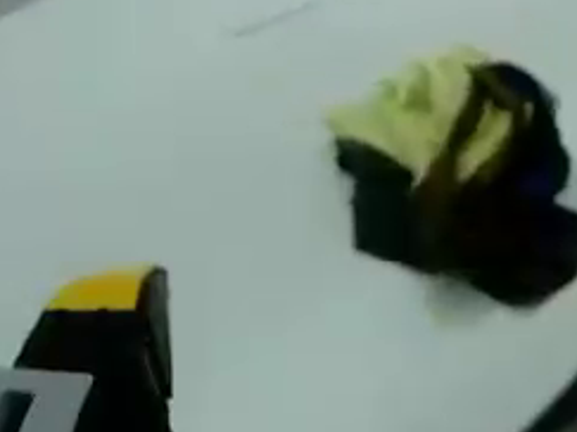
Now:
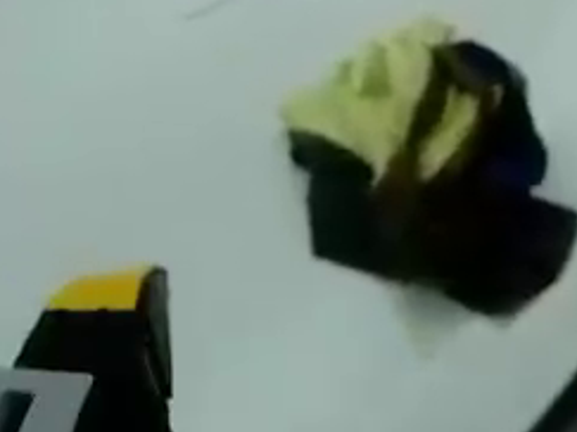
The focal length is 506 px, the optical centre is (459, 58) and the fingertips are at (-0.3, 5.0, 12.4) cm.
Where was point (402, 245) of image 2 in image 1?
[436, 246]
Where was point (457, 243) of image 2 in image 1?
[484, 244]
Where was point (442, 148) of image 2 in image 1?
[478, 154]
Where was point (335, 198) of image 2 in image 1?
[377, 201]
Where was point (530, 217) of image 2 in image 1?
[552, 222]
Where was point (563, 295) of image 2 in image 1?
out of view
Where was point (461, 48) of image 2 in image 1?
[498, 69]
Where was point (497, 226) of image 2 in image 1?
[522, 229]
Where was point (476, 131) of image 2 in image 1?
[508, 142]
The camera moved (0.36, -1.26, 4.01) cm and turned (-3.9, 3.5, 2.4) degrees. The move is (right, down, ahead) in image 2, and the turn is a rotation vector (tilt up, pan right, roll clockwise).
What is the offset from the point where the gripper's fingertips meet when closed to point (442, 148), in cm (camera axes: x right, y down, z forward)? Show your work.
Same point in image 1: (478, 154)
Lens distortion: small
Without the rotation = (478, 154) rotated by (3.9, -3.5, -2.4) degrees = (450, 118)
Shift in y = 118 - 148 = -30 px
Pixels from centre = 118 - 58 = 60 px
Depth = (focal length * move down - pixels from centre * move ahead) / shift = (506 * (-1.26) - 60 * 4.01) / (-30) = (-637.56 - 240.6) / (-30) = -878.16 / (-30) = 29.3 cm
Right of the camera = (x - centre x) * depth / focal length = (442 - 459) * 29.3 / 506 = -1.0 cm
Down from the camera = (y - centre y) * depth / focal length = (148 - 58) * 29.3 / 506 = 5.2 cm
From the fingertips = (right, down, depth) - fingertips = (-1.0, 5.2, 29.3) - (-0.3, 5.0, 12.4) = (-0.7, 0.2, 16.9) cm
Would the fingertips close on that exact spot? no
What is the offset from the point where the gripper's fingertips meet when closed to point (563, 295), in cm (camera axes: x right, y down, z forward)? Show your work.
Same point in image 1: out of view, so can't triangulate
Depth ~ 28.9 cm
Right of the camera ~ 6.6 cm
Down from the camera ~ 15.0 cm
From the fingertips = (right, down, depth) - fingertips = (6.6, 15.0, 28.9) - (-0.3, 5.0, 12.4) = (6.9, 10.0, 16.5) cm
Would the fingertips close on that exact spot? no
